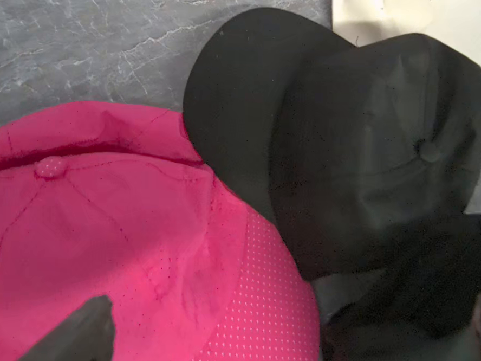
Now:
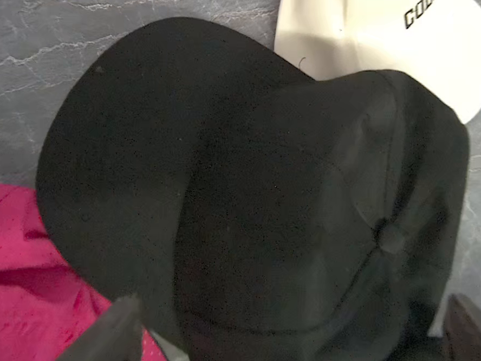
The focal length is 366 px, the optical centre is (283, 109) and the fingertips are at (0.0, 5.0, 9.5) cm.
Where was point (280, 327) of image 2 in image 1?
[342, 172]
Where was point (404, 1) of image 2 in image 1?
out of view
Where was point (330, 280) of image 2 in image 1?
[379, 151]
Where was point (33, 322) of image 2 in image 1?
[196, 178]
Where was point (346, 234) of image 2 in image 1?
[392, 130]
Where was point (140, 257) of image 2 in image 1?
[247, 154]
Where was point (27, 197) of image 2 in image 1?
[177, 116]
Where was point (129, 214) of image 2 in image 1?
[241, 124]
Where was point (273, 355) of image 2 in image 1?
[336, 196]
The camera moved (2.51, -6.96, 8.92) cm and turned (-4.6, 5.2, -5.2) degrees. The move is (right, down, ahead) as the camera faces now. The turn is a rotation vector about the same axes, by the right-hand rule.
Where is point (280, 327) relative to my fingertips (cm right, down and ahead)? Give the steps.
Match in image 1: (342, 172)
Lens distortion: small
With the camera's turn undone = (342, 172) rotated by (4.6, -5.2, 5.2) degrees = (303, 145)
Shift in y = 145 - 327 = -182 px
Pixels from centre = 145 - 109 = 36 px
Depth = (focal length · move down - pixels from centre · move ahead) / shift = (366 · (-6.96) - 36 · 8.92) / (-182) = (-2547.36 - 321.12) / (-182) = -2868.48 / (-182) = 15.8 cm
Right of the camera ≈ -0.2 cm
Down from the camera ≈ 8.8 cm
From the fingertips = (right, down, depth) - fingertips = (-0.2, 8.8, 15.8) - (0.0, 5.0, 9.5) = (-0.2, 3.8, 6.3) cm
Would closing now pinch that exact spot? no
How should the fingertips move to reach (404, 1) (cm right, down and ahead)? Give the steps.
Match in image 1: out of view, so can't triangulate
Depth ≈ 27.9 cm
Right of the camera ≈ 9.2 cm
Down from the camera ≈ -7.7 cm
From the fingertips = (right, down, depth) - fingertips = (9.2, -7.7, 27.9) - (0.0, 5.0, 9.5) = (9.2, -12.7, 18.4) cm
Would closing now pinch that exact spot? no
